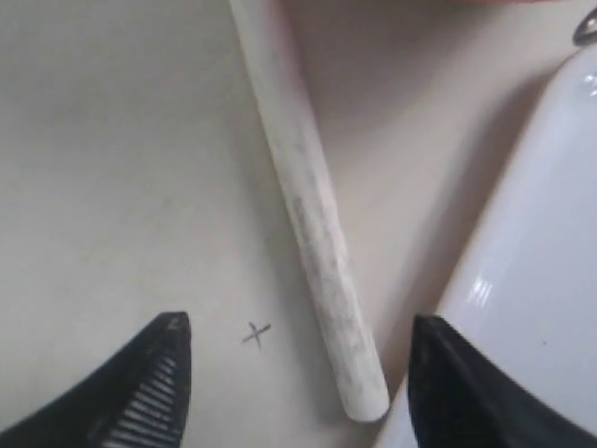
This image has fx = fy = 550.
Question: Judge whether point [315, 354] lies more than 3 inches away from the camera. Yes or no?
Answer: Yes.

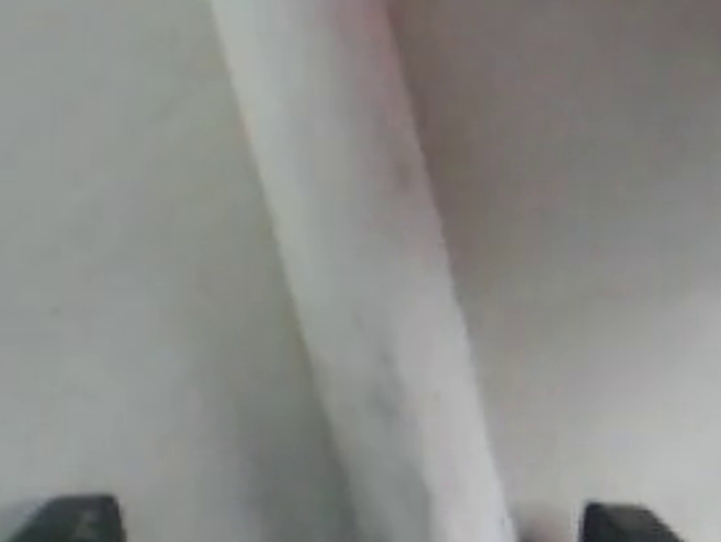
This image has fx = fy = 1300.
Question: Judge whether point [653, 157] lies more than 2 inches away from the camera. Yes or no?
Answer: Yes.

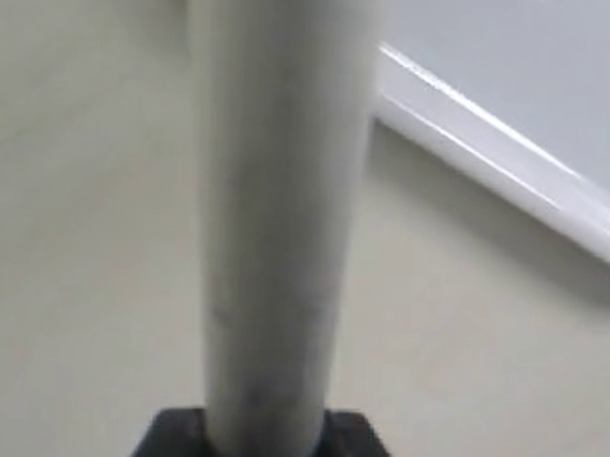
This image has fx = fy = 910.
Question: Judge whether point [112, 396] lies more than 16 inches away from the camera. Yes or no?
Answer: No.

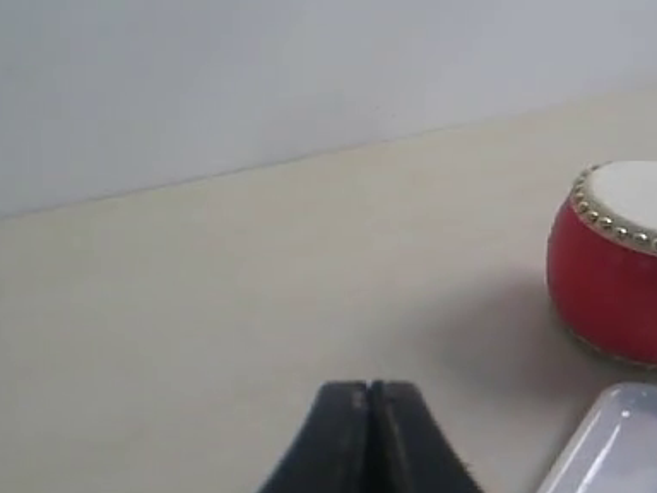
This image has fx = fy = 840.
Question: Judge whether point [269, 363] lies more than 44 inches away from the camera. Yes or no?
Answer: No.

